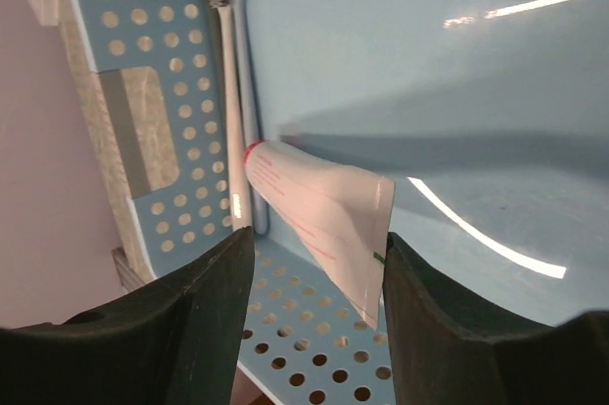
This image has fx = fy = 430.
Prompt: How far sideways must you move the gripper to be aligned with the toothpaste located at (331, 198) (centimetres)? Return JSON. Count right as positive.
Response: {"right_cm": 0.5}

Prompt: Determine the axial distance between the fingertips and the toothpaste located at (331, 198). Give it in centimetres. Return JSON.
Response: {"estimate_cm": 2.8}

